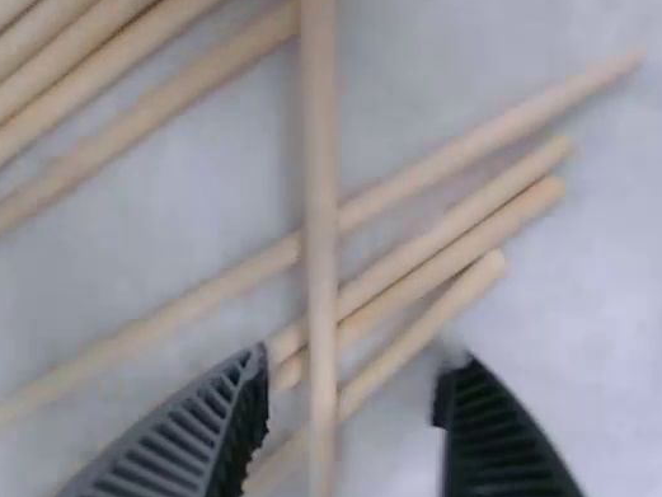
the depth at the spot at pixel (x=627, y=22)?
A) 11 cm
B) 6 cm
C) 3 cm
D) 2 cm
A) 11 cm
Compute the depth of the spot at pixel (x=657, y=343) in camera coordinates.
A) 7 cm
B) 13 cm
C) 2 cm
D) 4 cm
B) 13 cm
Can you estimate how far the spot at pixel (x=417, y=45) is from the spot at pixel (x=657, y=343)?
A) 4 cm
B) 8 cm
B) 8 cm
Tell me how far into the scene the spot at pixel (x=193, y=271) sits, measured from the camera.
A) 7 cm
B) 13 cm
B) 13 cm
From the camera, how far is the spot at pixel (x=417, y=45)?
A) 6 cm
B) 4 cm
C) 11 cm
C) 11 cm
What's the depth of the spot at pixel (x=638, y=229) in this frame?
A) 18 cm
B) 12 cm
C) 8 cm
B) 12 cm
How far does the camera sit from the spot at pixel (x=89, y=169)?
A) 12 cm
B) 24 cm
A) 12 cm
